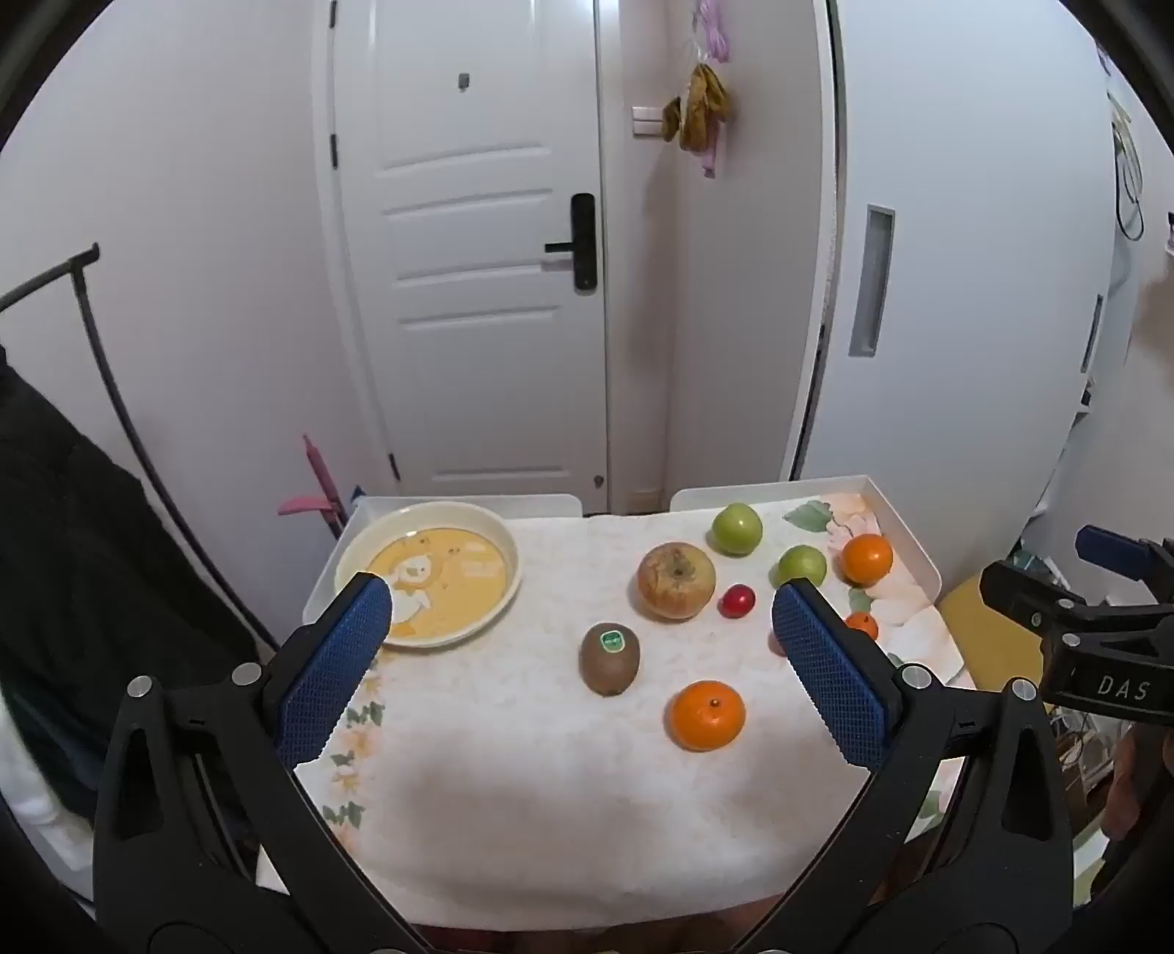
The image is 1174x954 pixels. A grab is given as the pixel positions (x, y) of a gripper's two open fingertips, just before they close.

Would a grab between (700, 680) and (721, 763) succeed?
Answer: Yes

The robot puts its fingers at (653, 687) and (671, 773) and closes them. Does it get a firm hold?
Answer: No

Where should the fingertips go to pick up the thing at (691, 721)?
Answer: [[660, 704], [750, 738]]

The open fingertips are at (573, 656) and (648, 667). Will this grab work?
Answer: Yes

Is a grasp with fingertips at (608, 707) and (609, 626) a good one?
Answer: Yes

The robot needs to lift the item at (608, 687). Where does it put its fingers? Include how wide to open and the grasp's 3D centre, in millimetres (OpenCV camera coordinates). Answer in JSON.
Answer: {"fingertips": [[570, 663], [649, 664]], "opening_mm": 67, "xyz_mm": [22, 181, 349]}

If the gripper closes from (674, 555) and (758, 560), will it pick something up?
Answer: No

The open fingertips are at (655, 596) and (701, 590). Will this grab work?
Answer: No

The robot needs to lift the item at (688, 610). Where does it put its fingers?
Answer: [[627, 583], [723, 583]]

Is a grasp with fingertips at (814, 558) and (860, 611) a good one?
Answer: No

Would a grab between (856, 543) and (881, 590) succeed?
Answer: Yes

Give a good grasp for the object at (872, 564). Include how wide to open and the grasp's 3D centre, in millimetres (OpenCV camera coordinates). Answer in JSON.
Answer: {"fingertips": [[833, 550], [894, 582]], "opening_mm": 81, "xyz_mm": [297, 125, 403]}

